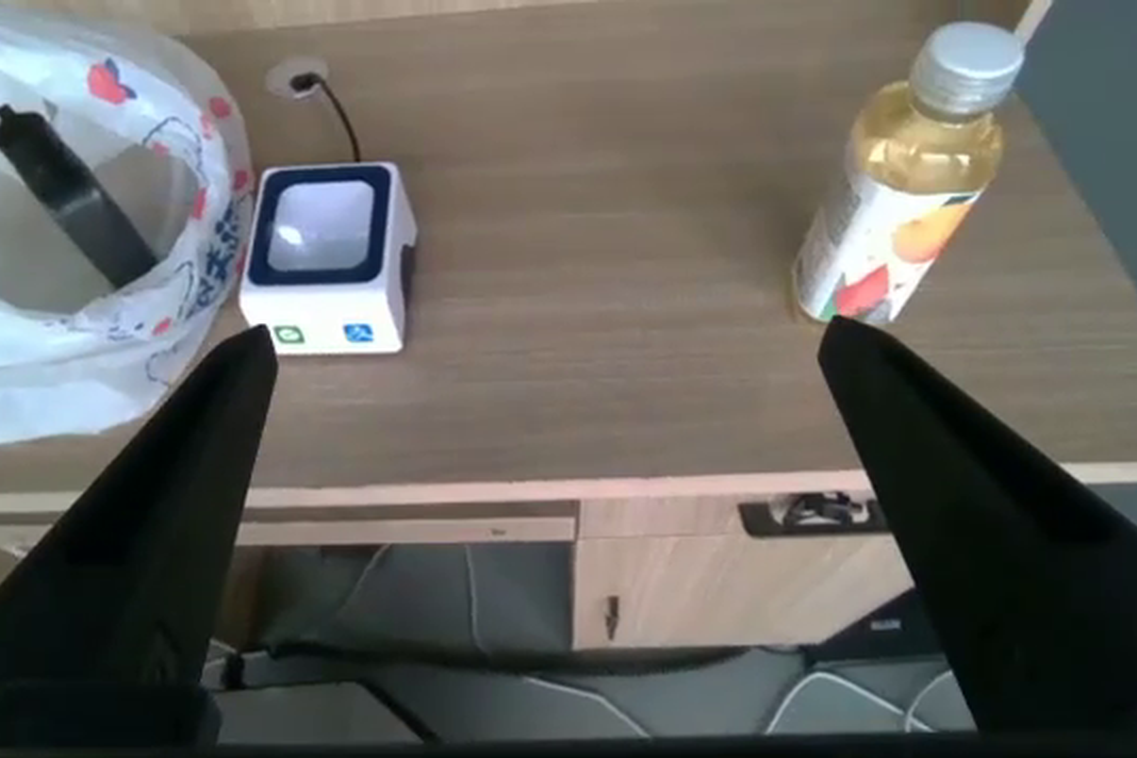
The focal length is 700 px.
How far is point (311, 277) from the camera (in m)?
0.419
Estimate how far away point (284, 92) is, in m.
0.620
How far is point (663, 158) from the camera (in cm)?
53.0
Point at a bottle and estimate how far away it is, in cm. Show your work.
Position in the image: (925, 152)
Opposite edges: (849, 148), (974, 202)
Span in the image = √((974 − 849)² + (202 − 148)²) = 136 px
Actual span ≈ 6.4 cm
Distance from the camera = focal length × actual span / span in the image = 700 × 6.4 / 136 = 32.9 cm
